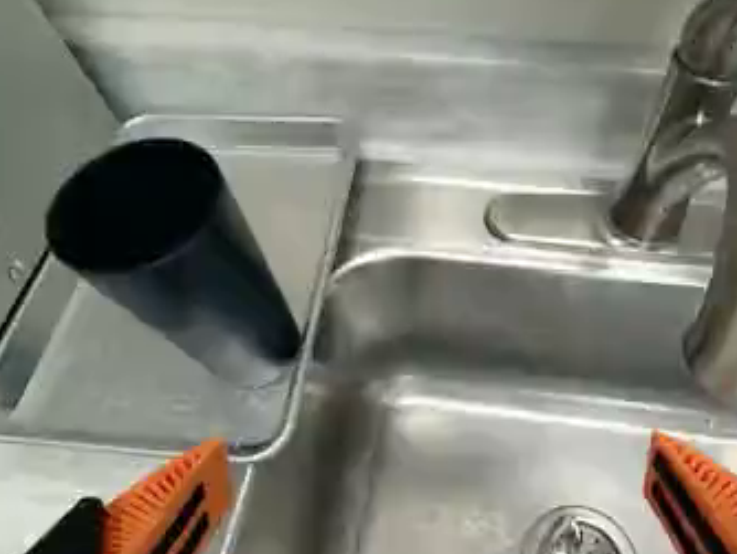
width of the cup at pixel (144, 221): 8.0 cm.
